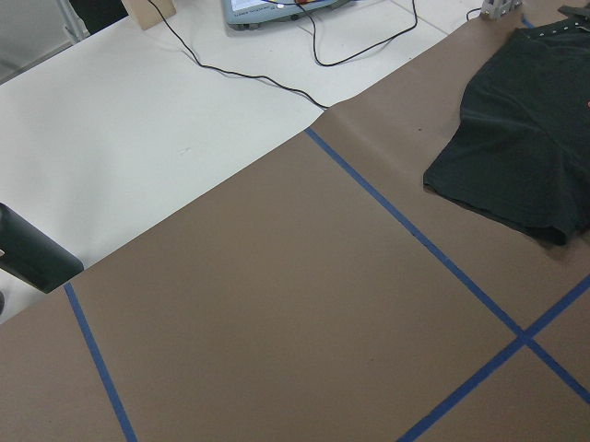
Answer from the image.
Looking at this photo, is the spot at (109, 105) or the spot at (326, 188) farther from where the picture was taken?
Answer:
The spot at (109, 105).
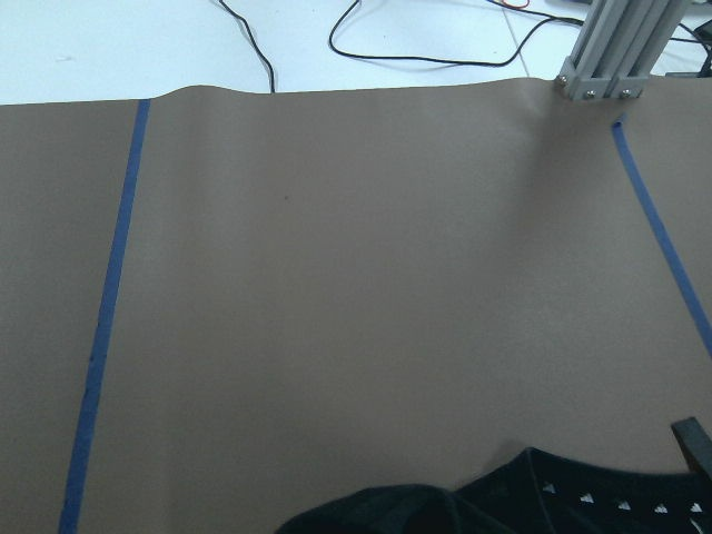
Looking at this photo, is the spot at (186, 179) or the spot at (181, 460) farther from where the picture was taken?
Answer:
The spot at (186, 179).
